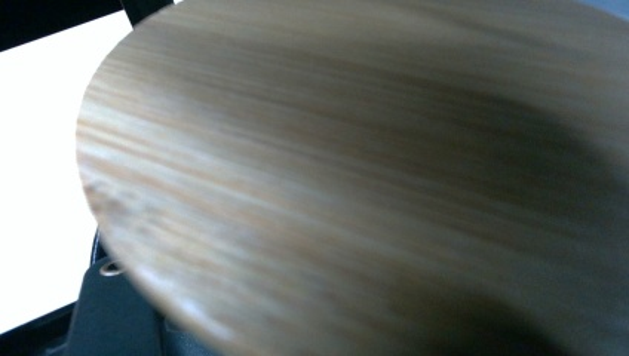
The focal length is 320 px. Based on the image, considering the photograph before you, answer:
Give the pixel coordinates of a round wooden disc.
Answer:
(356, 184)

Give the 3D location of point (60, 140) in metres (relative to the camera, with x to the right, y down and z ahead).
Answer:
(-0.202, -0.030, 0.255)

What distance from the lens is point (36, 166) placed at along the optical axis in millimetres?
236

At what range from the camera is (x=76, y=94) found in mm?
294

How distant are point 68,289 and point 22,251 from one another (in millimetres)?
45

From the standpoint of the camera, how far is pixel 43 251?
7.62 inches

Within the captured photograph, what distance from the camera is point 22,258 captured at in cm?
19.0

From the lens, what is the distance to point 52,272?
0.607 feet

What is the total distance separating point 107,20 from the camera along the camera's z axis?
38.6cm

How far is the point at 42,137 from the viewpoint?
257 millimetres

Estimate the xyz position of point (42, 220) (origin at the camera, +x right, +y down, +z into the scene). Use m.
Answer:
(-0.176, 0.028, 0.207)

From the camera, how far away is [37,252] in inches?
7.58

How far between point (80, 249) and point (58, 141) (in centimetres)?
11.2
